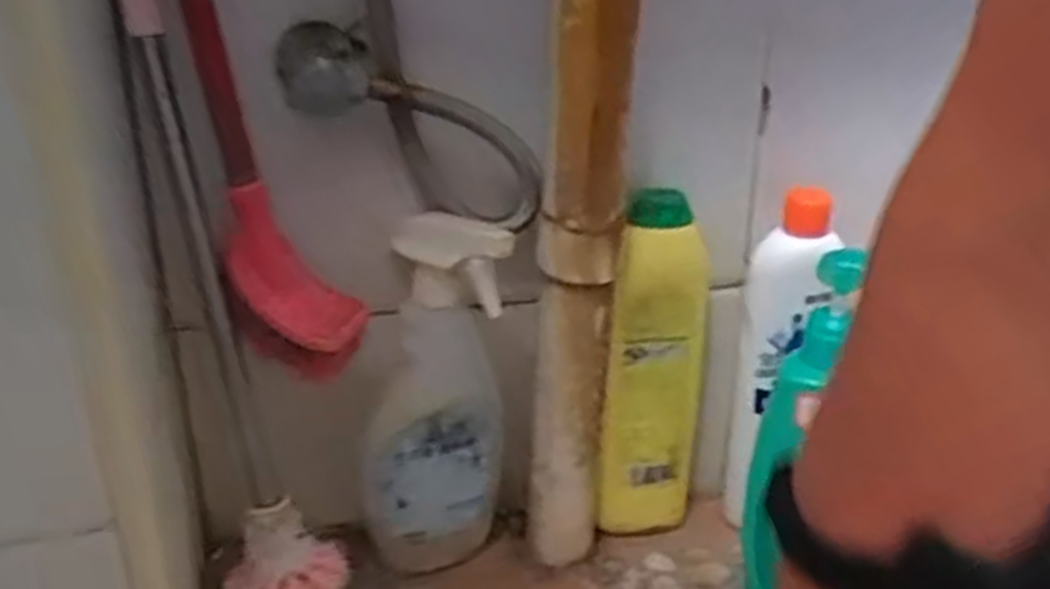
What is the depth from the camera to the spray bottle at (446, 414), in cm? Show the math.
Edges: (458, 215), (415, 573)
Real span parallel to the image plane: about 23.5 cm
Span in the image = sqrt((458 - 415)^2 + (573 - 215)^2) = 361 px
Focal length: about 1020 px
Distance from the camera = focal length * real span / span in the image = 1020 * 23.5 / 361 = 66.4 cm
